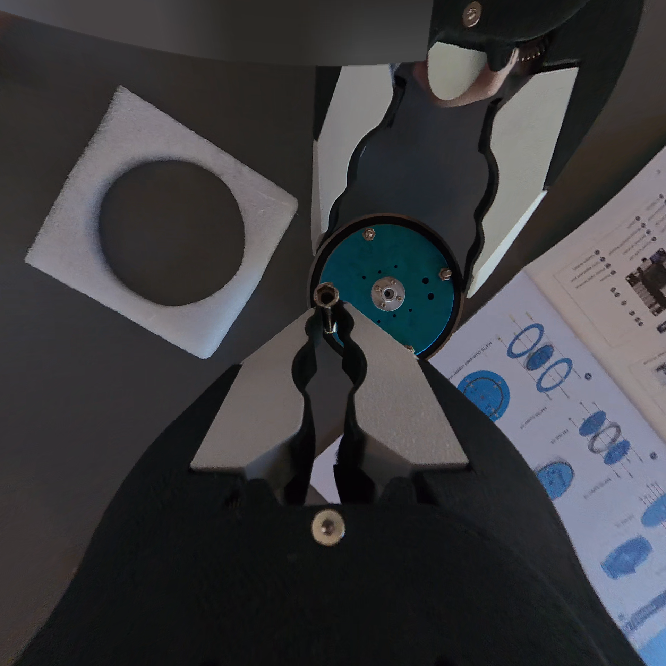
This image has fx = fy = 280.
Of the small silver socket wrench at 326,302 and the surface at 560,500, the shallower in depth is the small silver socket wrench at 326,302.
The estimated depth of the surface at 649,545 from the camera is 212 millimeters.
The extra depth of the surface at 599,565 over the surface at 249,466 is 147 millimeters.
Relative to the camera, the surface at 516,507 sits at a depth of 57 millimeters.
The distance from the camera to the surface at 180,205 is 178 millimeters.
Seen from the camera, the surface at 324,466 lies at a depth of 195 millimeters.
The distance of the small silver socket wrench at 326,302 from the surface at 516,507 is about 93 millimeters.
